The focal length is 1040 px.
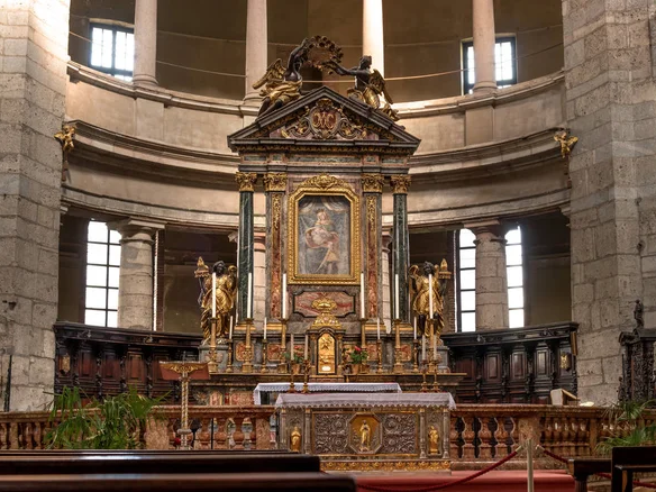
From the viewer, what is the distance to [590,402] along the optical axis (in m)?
16.6

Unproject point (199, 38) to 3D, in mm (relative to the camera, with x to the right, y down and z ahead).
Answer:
(-3234, -5211, 26134)

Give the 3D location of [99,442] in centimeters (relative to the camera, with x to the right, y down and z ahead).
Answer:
(-205, 176, 932)

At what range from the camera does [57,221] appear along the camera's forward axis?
19130mm

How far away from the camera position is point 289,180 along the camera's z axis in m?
17.3

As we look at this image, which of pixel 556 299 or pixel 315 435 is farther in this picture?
pixel 556 299

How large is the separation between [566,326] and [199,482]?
17646 millimetres

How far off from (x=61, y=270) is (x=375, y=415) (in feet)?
48.6

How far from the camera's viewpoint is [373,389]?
47.2 feet

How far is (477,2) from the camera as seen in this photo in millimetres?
22835

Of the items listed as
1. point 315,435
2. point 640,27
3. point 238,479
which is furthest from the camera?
point 640,27

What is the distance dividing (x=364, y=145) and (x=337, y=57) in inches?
74.1

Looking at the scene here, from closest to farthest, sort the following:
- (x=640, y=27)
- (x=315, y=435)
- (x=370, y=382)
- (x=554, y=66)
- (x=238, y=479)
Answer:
(x=238, y=479) → (x=315, y=435) → (x=370, y=382) → (x=640, y=27) → (x=554, y=66)

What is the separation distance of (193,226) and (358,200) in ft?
20.0

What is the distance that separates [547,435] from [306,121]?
26.4 feet

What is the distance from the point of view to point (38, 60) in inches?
743

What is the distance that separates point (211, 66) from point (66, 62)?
668cm

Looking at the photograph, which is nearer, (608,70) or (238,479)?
(238,479)

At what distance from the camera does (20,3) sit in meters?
18.7

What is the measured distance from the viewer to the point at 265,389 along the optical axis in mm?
14490

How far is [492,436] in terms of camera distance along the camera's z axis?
38.7 ft

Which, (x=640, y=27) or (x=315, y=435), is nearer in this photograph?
(x=315, y=435)

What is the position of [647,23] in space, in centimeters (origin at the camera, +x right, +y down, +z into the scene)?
(572, -399, 1864)
